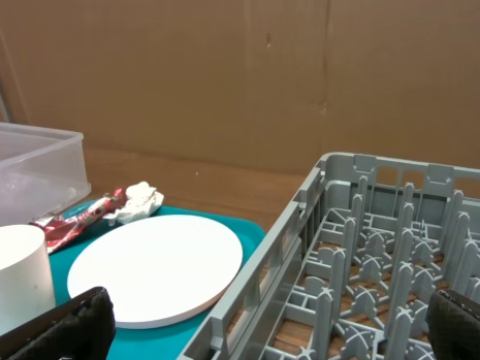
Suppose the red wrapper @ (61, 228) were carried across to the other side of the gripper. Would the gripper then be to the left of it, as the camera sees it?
Yes.

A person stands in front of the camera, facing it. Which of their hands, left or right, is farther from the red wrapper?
Left.

